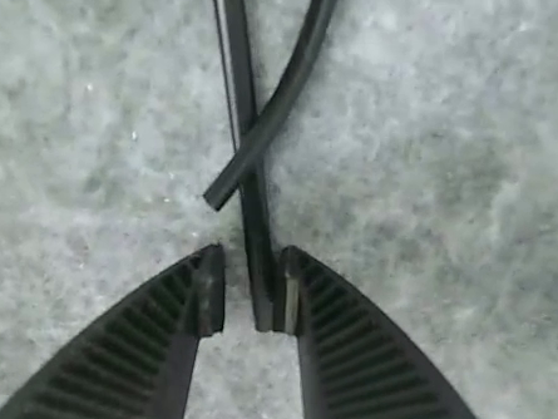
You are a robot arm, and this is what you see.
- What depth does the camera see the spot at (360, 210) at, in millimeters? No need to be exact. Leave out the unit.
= 124
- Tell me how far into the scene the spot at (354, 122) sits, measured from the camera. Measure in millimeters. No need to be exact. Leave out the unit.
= 116
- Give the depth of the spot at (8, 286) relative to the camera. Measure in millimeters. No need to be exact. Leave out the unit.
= 124
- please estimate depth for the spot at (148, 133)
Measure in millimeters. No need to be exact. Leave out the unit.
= 115
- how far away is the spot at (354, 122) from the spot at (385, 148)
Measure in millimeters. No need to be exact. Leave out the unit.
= 9
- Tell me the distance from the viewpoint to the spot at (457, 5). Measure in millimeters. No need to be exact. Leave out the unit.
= 109
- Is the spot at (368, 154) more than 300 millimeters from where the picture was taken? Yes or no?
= no
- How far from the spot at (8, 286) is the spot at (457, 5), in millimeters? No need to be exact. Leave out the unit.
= 110
